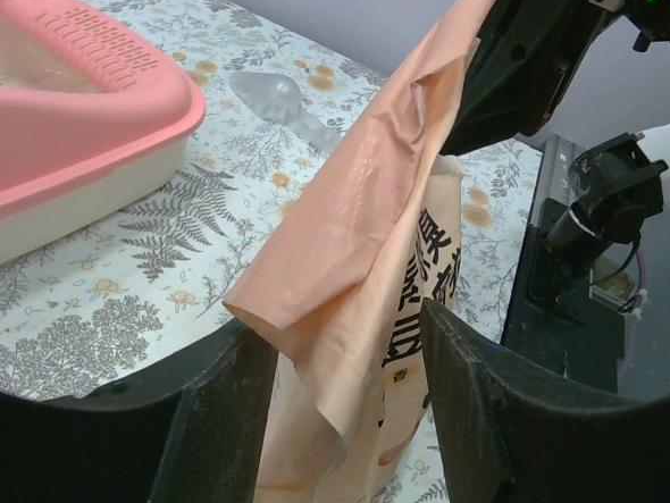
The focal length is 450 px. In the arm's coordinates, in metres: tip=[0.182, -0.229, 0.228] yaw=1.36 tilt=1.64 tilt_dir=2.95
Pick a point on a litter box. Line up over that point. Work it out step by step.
Litter box: at (102, 112)
Where the gripper would land: (271, 489)
Error right in the image ≈ -0.167 m
Error up in the image ≈ 0.207 m
Image right, in the arm's axes = (cos(yaw), sin(yaw)) = (cos(1.36), sin(1.36)) = (0.209, 0.978)
Image up, in the arm's axes = (-sin(yaw), cos(yaw)) = (-0.978, 0.209)
Move = error right × image right + error up × image up = -0.167 × (0.209, 0.978) + 0.207 × (-0.978, 0.209) = (-0.237, -0.120) m
New position = tip + move = (0.182, -0.229) + (-0.237, -0.120) = (-0.055, -0.349) m
Distance to move = √((-0.237)² + (-0.120)²) = 0.266 m
Lined up before moving (within 0.02 m)? 0.266 ≥ 0.02, so no
